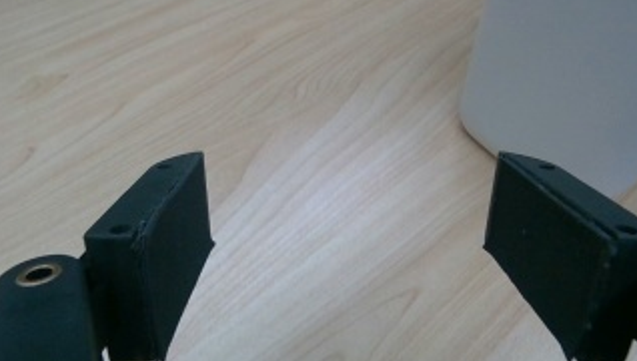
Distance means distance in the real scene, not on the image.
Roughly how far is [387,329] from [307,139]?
5.05 inches

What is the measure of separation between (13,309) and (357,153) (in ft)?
0.730

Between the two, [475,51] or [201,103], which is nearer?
[475,51]

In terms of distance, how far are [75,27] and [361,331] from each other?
34.8 cm

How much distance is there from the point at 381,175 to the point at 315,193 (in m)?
0.041

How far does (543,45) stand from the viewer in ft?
0.646

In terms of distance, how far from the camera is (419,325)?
0.202 metres

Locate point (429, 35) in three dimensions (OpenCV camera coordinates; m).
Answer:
(0.089, -0.117, 0.348)

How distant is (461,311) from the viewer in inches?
8.10

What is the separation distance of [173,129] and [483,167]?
0.199 metres

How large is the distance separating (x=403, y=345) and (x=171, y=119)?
0.669ft

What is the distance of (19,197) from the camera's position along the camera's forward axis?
25.2cm

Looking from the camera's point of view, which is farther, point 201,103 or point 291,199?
point 201,103

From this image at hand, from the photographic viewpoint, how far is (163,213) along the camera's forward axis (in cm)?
8.0

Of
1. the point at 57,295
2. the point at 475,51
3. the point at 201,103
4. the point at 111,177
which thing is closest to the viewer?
the point at 57,295

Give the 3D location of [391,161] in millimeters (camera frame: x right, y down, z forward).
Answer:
(44, -12, 265)

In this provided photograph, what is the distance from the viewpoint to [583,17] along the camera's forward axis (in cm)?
17.5

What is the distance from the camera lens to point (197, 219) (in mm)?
100

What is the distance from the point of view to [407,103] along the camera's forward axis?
0.298 m

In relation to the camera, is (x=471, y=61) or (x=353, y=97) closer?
(x=471, y=61)

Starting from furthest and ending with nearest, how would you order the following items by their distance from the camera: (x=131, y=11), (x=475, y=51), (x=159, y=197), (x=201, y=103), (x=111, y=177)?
1. (x=131, y=11)
2. (x=201, y=103)
3. (x=111, y=177)
4. (x=475, y=51)
5. (x=159, y=197)

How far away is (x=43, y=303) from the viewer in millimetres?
62

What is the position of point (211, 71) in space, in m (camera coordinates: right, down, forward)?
(-0.081, -0.082, 0.325)
